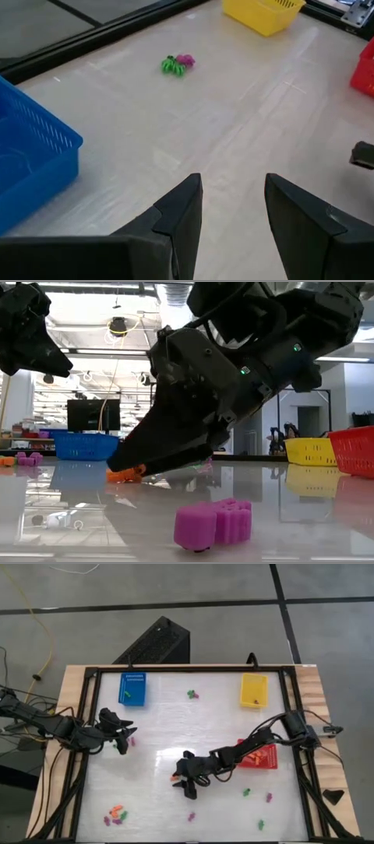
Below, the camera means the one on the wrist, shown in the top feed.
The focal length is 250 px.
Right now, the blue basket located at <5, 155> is 29 centimeters from the gripper tips.
